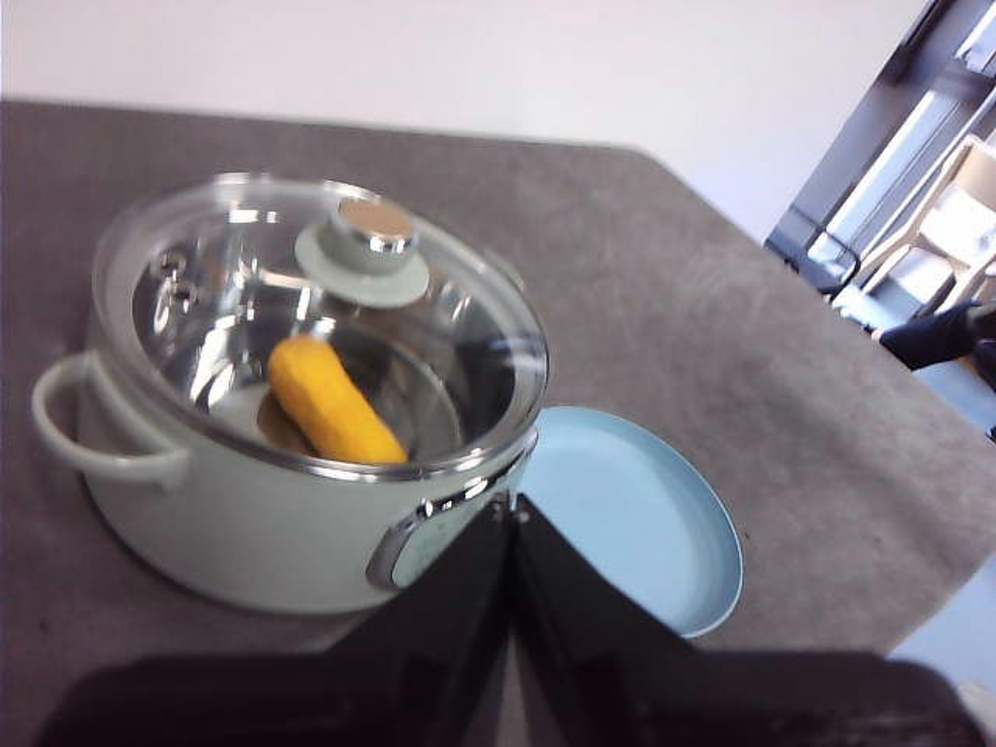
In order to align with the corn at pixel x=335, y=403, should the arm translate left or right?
left
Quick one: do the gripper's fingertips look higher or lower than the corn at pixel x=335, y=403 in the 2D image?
lower
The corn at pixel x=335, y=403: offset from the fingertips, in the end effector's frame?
left by 9.8 cm, down by 8.3 cm and forward by 25.1 cm
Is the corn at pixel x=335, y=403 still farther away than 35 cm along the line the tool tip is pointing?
no
